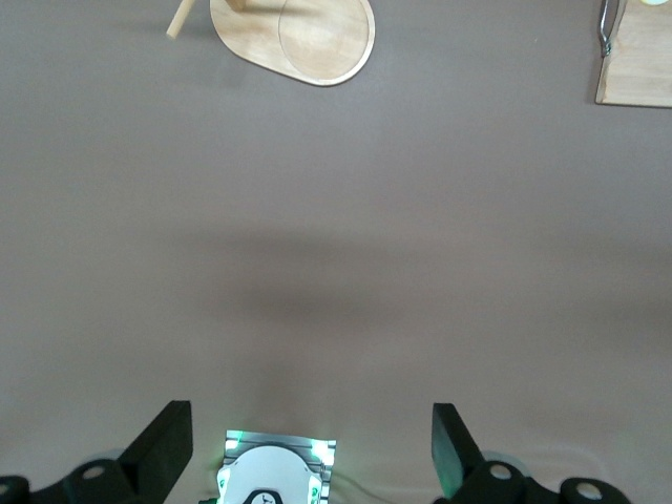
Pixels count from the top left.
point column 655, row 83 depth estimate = 56.0 centimetres.
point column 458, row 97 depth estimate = 57.5 centimetres.
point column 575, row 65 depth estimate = 56.5 centimetres.
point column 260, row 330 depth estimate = 67.0 centimetres.
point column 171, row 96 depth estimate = 56.6 centimetres.
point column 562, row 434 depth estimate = 74.3 centimetres.
